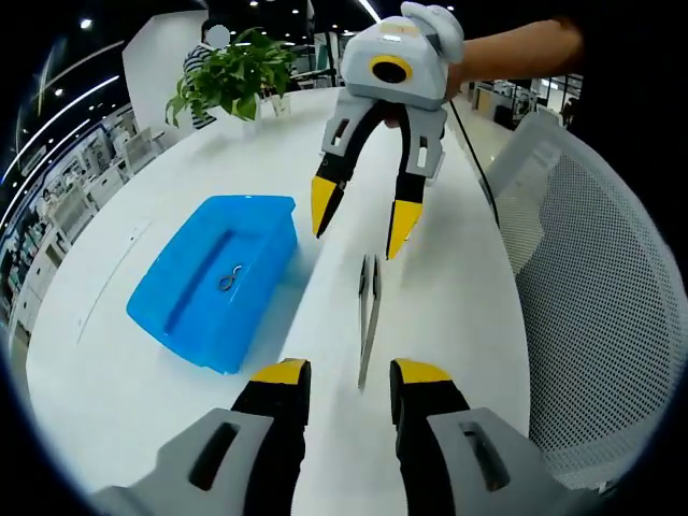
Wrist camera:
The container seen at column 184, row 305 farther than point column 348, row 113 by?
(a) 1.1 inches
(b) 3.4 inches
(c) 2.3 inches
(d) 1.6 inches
(a)
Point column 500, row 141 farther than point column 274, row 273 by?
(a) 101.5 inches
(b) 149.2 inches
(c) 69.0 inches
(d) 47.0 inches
(a)
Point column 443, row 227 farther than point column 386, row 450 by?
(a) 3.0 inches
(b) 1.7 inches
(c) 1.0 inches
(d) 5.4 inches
(d)
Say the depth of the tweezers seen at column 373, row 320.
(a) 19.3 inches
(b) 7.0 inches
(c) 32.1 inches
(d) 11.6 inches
(b)
